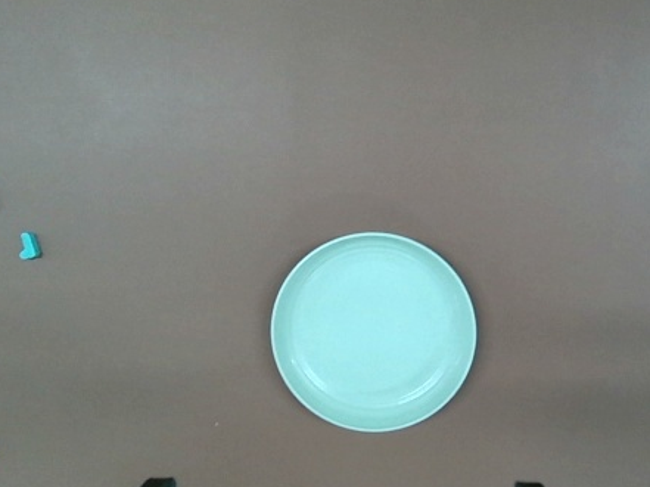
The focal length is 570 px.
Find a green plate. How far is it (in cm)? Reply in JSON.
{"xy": [373, 328], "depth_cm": 56.9}
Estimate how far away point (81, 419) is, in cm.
60.0
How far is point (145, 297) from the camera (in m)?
0.574
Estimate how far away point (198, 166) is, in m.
0.549
